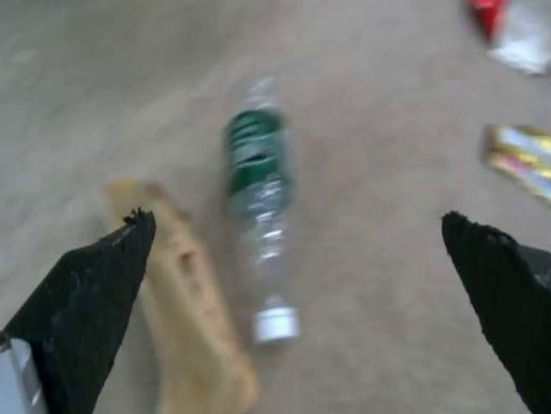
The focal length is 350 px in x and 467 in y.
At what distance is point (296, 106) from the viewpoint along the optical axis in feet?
1.37

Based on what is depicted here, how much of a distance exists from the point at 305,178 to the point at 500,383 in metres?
0.24

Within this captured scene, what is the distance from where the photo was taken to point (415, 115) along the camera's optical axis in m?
0.45

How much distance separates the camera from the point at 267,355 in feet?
0.98

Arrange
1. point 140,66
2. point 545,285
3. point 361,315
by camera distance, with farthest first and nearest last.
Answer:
point 140,66 > point 361,315 > point 545,285

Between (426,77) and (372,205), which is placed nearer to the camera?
(372,205)

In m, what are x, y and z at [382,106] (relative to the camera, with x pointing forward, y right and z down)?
(0.447, 0.134, -0.094)

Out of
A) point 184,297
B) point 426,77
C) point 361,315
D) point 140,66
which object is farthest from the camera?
point 426,77

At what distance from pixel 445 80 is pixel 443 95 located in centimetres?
2.5

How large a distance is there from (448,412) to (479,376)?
0.05m

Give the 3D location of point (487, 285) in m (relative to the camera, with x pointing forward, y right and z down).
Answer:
(0.099, 0.060, 0.017)

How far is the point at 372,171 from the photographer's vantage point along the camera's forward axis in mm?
403

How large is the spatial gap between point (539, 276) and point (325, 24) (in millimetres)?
453

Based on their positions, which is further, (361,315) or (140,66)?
(140,66)

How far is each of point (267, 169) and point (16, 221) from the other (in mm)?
224

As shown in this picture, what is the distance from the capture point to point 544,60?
0.53 meters

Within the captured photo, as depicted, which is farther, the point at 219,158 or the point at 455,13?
the point at 455,13

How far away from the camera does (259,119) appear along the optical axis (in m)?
0.31

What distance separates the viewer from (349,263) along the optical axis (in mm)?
351

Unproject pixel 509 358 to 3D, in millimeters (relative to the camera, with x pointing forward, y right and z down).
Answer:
(91, 61, 30)

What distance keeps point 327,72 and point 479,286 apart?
37.8cm

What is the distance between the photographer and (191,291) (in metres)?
0.27

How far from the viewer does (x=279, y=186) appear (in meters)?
0.31
